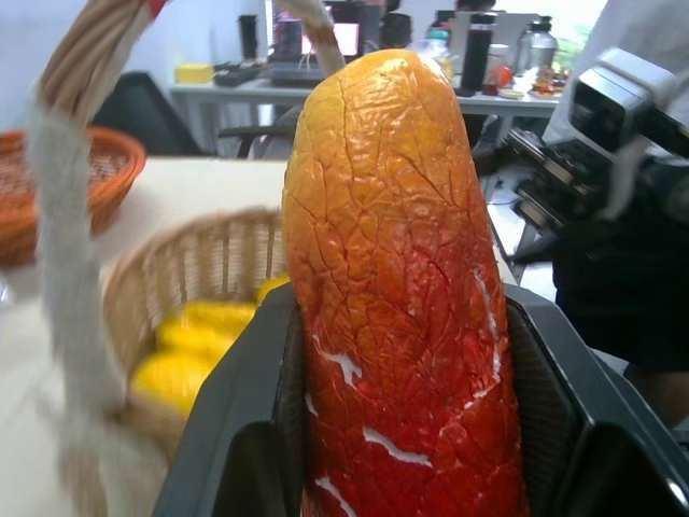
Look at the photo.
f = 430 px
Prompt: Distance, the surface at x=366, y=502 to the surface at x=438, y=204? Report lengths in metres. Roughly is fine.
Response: 0.05

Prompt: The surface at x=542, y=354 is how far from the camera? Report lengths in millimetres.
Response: 65

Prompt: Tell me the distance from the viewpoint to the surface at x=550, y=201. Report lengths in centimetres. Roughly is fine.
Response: 26

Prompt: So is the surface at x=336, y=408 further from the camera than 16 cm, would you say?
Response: No.

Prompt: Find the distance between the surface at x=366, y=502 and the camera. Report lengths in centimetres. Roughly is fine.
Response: 6

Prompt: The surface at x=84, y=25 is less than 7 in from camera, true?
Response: Yes.

